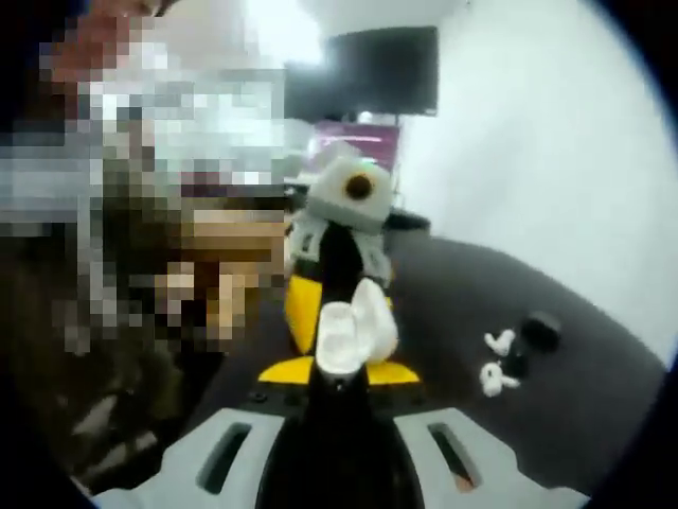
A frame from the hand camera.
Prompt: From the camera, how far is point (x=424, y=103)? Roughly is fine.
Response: I'd estimate 51 centimetres.

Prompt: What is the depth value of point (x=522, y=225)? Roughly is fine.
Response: 55 centimetres from the camera.

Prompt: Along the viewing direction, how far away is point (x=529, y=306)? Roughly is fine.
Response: Maybe 23 centimetres.

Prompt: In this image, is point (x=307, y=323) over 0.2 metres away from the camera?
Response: no

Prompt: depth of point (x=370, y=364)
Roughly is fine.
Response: I'd estimate 10 centimetres.

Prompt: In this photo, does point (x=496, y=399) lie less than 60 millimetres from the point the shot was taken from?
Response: no

